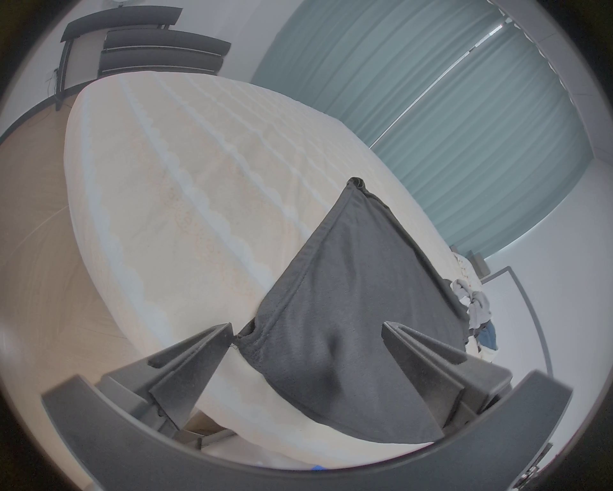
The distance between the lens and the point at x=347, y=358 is 0.119 meters.
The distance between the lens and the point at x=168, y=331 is 0.072 meters.
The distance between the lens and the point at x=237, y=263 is 0.117 meters.
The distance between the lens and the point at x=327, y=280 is 0.156 meters.
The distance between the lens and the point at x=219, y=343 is 0.075 meters.
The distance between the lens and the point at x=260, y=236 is 0.142 meters.
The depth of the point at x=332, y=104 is 1.256 meters.
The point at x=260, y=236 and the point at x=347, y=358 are 0.128 meters apart.
